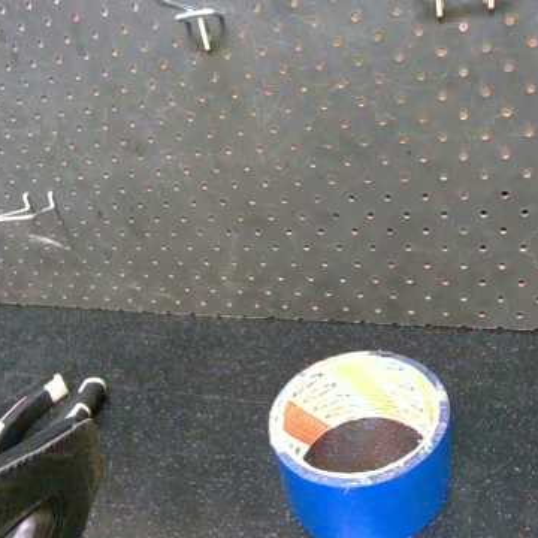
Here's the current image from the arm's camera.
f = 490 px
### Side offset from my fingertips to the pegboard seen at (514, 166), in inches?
Something like 4.0 in to the right.

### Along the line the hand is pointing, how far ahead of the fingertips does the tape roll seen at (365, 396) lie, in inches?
Around 5.2 in forward.

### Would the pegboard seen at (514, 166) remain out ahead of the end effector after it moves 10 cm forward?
yes

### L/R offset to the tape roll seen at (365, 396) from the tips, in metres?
That's 0.013 m to the right.

